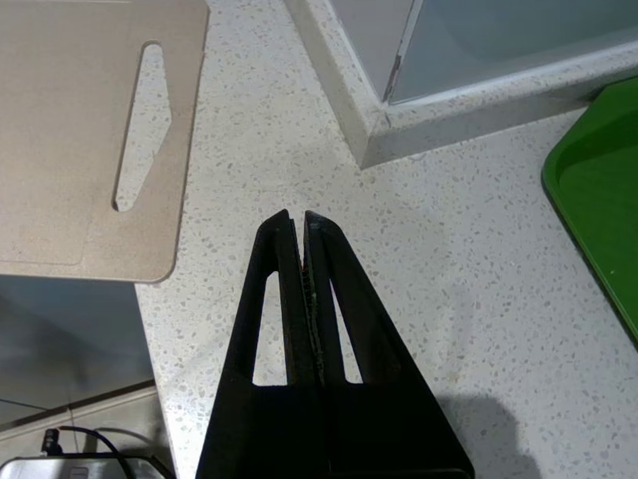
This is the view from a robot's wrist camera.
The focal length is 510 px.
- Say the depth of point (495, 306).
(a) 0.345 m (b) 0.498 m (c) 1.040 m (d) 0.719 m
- a
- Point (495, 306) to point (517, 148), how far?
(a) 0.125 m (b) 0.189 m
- a
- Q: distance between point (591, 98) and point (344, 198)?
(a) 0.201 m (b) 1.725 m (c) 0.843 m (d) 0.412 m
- a
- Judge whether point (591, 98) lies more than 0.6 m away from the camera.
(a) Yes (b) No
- b
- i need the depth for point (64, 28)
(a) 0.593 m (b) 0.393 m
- b
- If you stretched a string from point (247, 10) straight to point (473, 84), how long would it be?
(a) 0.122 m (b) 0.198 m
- b
